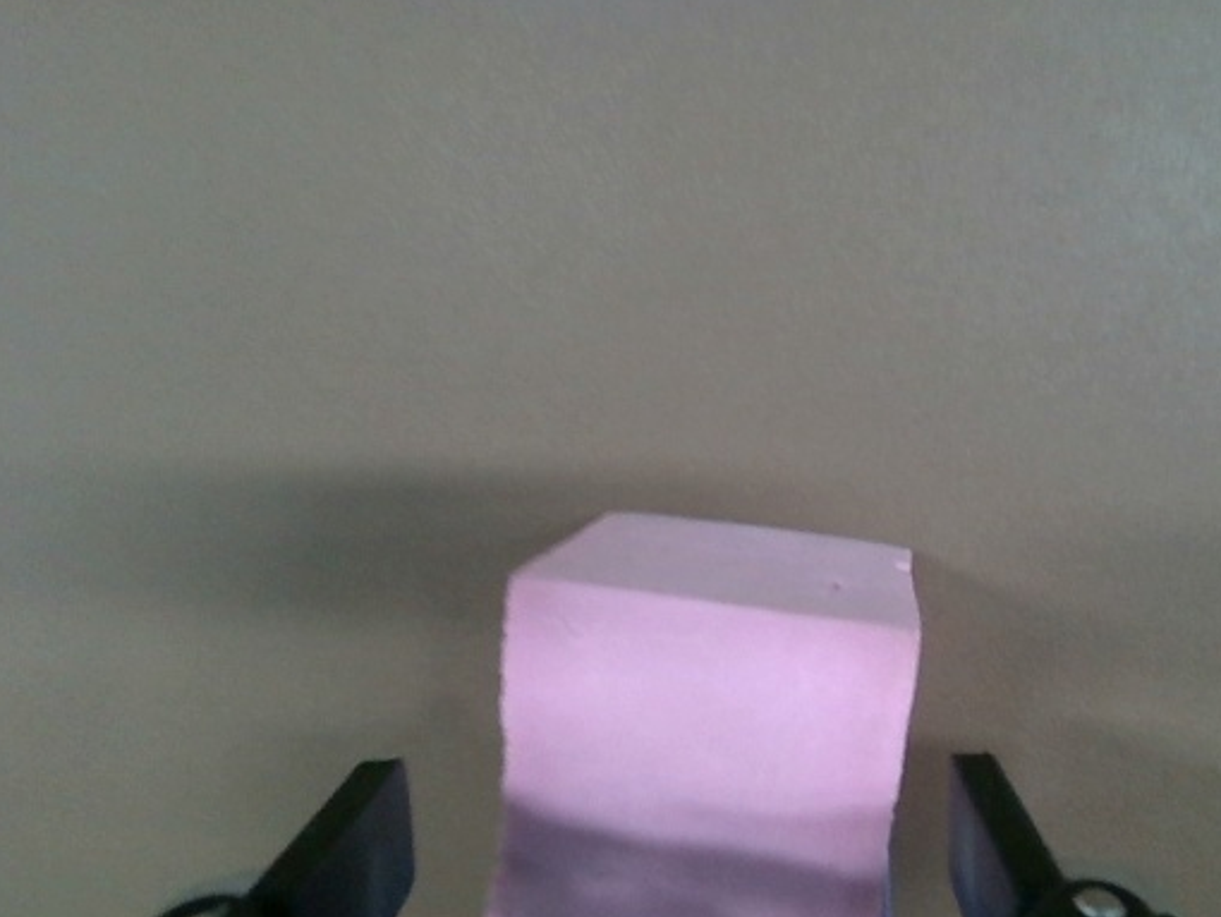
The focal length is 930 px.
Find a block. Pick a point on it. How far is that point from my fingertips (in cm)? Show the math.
Where the fingertips would meet: at (682, 769), depth ≈ 16.4 cm
Block: at (707, 678), depth ≈ 13.5 cm
Forward = object depth − fingertip depth = 13.5 − 16.4 = -2.9 cm
Right of the fingertips ≈ 0.6 cm
Down from the fingertips ≈ -2.4 cm
Straight-line distance = √(forward² + right² + down²) = √((-2.9)² + 0.6² + (-2.4)²) = 3.8 cm
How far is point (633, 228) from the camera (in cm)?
19.6
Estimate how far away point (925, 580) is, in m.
0.192
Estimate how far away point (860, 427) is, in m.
0.192
